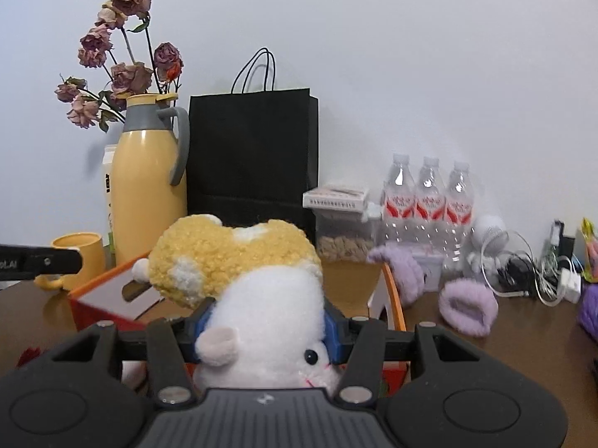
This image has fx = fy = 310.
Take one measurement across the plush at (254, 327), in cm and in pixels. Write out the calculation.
Real span ≈ 4.2 cm
Endpoints: (205, 326), (323, 329)
Span in the image = √((323 - 205)² + (329 - 326)²) = 118 px
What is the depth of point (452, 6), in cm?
43.5
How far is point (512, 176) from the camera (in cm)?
49.0
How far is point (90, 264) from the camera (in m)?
0.439
